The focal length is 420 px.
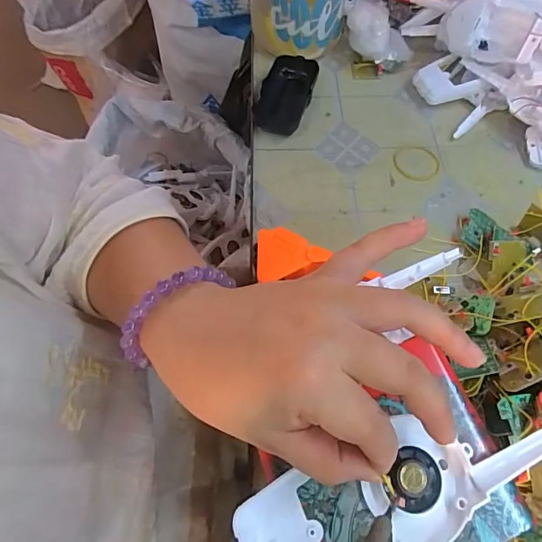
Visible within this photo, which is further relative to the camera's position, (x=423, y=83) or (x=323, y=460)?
(x=423, y=83)

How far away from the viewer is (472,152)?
0.43m

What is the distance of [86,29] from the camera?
0.87 m

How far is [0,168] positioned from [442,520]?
296 millimetres

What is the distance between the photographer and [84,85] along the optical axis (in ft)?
3.34

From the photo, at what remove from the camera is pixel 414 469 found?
0.656 ft

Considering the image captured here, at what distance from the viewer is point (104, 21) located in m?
0.91

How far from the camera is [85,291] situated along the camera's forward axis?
0.985 ft

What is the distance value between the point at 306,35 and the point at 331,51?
4.7 cm

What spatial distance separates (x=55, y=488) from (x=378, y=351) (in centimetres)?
19.7

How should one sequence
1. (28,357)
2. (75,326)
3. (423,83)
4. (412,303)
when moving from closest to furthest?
(412,303) < (28,357) < (75,326) < (423,83)

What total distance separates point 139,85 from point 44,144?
2.213 ft

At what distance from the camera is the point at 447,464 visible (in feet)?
0.68

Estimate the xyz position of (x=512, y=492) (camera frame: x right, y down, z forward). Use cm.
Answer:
(12.3, 11.2, 20.7)

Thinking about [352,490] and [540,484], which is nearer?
[352,490]

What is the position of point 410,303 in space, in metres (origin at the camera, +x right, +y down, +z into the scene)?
(0.061, 0.014, 0.178)

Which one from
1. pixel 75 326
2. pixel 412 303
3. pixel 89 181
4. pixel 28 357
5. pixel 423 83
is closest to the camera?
pixel 412 303

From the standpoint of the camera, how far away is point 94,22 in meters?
0.87

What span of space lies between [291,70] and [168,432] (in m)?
0.40

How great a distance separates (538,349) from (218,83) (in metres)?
0.70

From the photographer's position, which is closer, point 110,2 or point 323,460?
point 323,460

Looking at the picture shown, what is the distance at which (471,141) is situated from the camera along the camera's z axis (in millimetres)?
431

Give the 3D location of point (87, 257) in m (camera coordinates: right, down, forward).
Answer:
(-0.115, -0.009, 0.286)
